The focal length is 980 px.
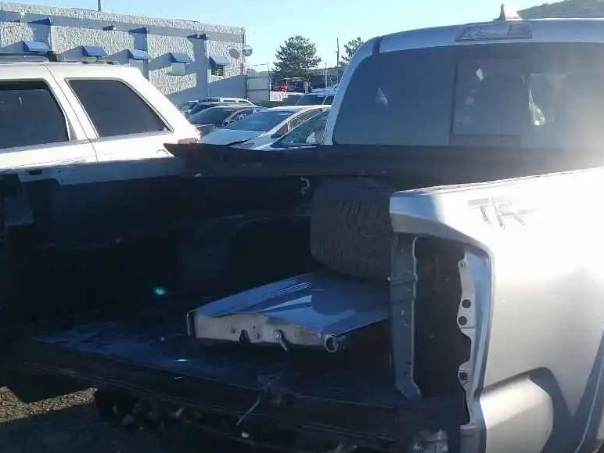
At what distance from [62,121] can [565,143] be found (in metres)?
4.83

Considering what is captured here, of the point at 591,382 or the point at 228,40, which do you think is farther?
the point at 228,40

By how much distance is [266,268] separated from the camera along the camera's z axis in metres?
4.24

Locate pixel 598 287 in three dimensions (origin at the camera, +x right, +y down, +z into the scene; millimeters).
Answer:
(933, 191, 3020)

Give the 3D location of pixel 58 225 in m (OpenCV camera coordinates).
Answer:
(-0.96, 0.00, 4.04)

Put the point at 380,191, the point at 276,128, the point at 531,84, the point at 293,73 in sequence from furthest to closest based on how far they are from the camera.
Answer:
1. the point at 293,73
2. the point at 276,128
3. the point at 531,84
4. the point at 380,191

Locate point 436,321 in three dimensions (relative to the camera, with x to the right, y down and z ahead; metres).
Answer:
(0.38, 0.27, 2.73)

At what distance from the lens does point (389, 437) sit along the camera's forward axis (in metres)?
2.64

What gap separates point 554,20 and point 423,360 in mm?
2201

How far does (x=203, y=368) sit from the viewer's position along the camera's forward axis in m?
3.20

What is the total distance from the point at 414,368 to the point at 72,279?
72.7 inches

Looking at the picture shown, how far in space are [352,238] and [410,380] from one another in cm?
91

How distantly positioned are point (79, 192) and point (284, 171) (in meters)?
0.83

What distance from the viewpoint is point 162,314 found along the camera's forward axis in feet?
13.3

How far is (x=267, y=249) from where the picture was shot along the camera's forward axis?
424cm

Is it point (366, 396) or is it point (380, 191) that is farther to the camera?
point (380, 191)

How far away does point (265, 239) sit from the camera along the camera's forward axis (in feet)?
13.9

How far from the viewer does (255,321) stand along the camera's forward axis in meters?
3.26

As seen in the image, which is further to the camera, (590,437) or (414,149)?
(414,149)

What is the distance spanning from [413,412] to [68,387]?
5.72ft

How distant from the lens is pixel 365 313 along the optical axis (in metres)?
3.15

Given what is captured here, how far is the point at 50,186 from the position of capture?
4015mm

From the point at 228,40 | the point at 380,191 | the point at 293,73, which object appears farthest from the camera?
the point at 293,73
